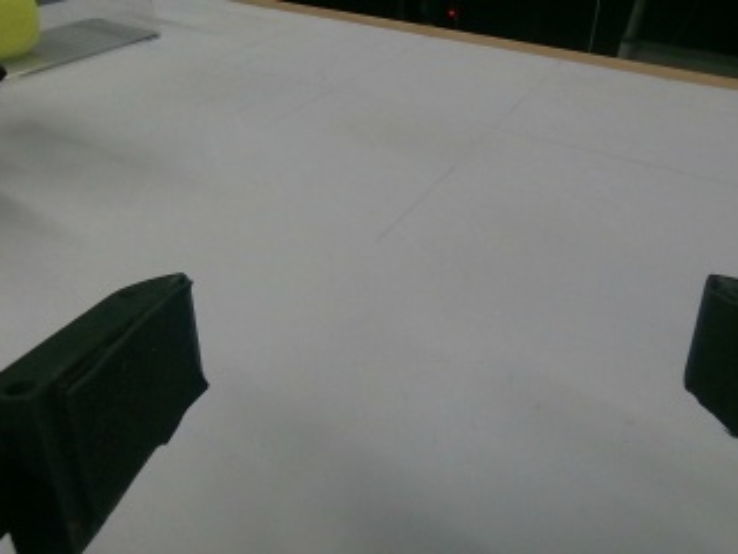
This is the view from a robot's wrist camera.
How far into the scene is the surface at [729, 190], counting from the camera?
24.1 centimetres.
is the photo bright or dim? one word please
dim
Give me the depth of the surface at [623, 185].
24.6 centimetres.
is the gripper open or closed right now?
the gripper is open, with a wide gap between its fingers.
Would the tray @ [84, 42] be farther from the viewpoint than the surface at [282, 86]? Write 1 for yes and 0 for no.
1
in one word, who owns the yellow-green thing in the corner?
unknown
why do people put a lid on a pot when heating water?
a lid traps the heat so the water boils faster.
